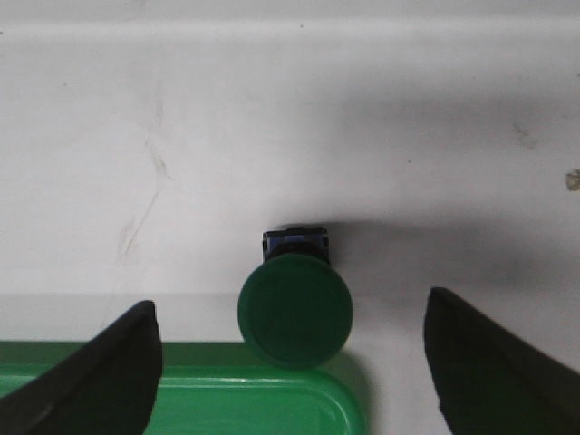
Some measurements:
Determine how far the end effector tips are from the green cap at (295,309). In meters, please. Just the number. 0.031
